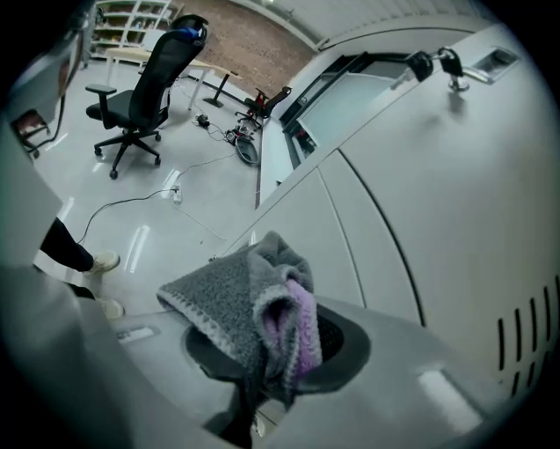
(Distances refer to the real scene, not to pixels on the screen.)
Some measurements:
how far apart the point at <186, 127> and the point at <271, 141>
1.17 metres
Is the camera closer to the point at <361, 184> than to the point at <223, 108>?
yes
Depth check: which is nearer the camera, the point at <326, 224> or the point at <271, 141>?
the point at <326, 224>
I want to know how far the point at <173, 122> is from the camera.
1.14 metres
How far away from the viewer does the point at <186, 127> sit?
1.25 metres
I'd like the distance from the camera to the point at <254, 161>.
1.67 metres
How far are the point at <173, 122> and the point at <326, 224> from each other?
2.13 metres
